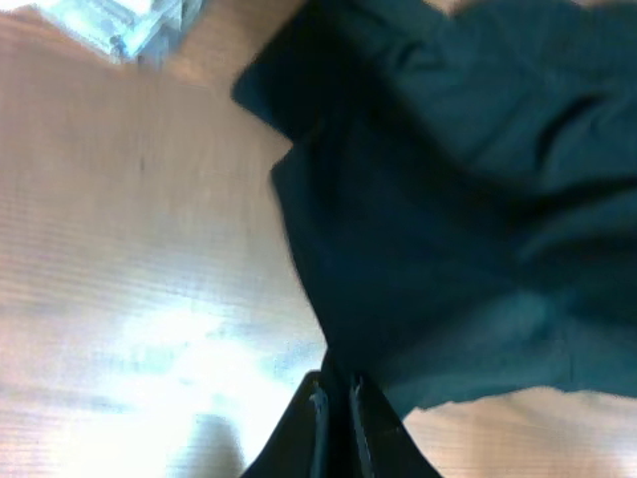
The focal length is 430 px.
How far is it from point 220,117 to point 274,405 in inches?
9.22

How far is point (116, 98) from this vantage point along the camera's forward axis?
1.068 feet

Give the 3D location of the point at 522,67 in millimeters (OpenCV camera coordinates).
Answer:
(179, -151, 368)

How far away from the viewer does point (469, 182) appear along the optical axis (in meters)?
0.366

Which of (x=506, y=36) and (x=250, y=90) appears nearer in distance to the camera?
(x=250, y=90)

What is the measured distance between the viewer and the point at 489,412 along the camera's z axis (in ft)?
1.266

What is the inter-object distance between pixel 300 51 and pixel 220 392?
0.918ft

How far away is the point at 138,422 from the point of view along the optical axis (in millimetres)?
337

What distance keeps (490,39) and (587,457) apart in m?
0.405

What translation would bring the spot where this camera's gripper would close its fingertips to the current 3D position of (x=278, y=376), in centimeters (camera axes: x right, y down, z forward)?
(-3.6, 7.8, 25.8)

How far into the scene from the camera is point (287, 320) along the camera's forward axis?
1.158ft

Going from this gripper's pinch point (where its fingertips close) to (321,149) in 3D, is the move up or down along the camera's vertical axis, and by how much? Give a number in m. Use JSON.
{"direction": "up", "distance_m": 0.106}

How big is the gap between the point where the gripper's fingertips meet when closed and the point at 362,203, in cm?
26.1

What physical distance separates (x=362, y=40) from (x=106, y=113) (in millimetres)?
206

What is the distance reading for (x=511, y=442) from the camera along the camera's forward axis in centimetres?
39.1

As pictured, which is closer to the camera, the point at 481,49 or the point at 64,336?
the point at 64,336

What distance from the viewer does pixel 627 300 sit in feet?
1.226

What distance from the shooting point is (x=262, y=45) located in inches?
13.43

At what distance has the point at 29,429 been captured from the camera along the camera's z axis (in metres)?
0.325

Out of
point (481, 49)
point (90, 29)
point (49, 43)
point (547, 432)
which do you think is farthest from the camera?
point (547, 432)

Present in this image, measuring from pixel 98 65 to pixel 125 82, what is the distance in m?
0.021

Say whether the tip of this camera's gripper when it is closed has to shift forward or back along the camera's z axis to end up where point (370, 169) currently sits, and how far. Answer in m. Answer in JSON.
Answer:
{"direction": "forward", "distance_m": 0.254}

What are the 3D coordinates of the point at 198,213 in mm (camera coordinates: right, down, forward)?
(-92, -20, 339)

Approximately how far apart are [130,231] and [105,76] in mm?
116

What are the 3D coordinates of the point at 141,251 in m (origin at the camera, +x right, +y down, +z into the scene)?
(-0.134, 0.010, 0.333)

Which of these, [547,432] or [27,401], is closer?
[27,401]

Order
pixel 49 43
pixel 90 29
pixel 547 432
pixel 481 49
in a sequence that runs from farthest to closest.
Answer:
pixel 547 432
pixel 481 49
pixel 49 43
pixel 90 29
